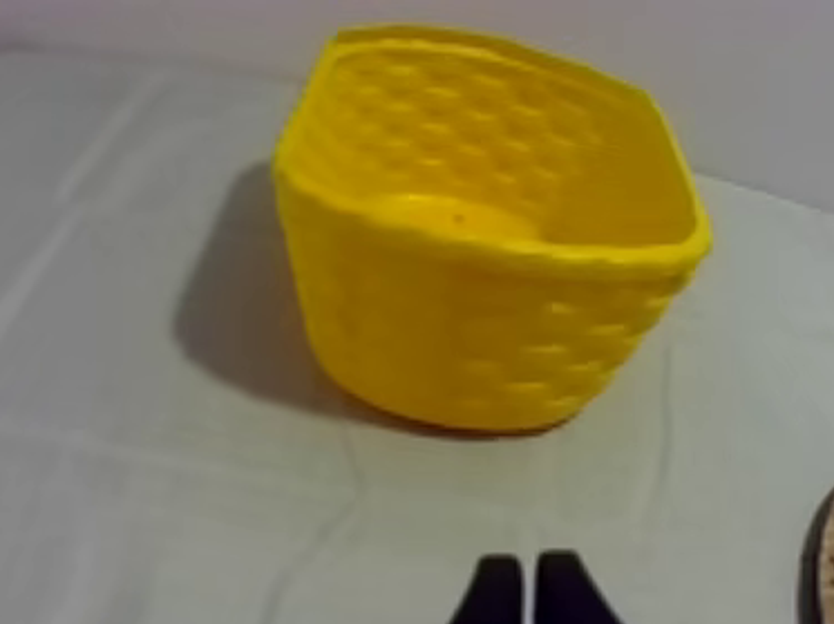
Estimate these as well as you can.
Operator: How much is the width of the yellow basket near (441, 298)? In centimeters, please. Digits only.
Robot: 17.6
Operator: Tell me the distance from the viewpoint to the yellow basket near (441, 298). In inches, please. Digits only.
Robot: 13.1
